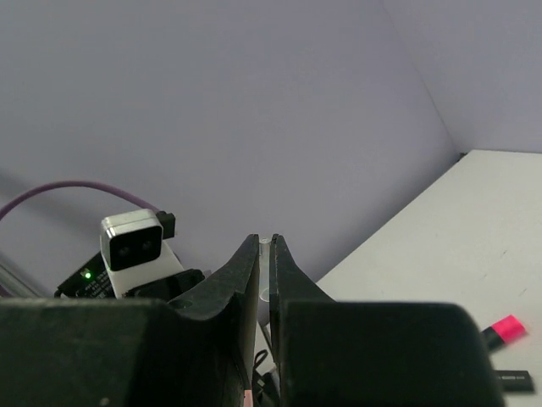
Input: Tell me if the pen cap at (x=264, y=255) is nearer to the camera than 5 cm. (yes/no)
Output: No.
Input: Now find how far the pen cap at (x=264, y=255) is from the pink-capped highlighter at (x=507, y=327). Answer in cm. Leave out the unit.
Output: 47.9
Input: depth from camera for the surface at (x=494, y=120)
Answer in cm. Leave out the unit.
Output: 74.4
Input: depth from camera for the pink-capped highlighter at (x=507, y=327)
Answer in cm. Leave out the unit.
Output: 44.7
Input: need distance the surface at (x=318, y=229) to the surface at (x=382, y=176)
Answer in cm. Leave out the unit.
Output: 22.0
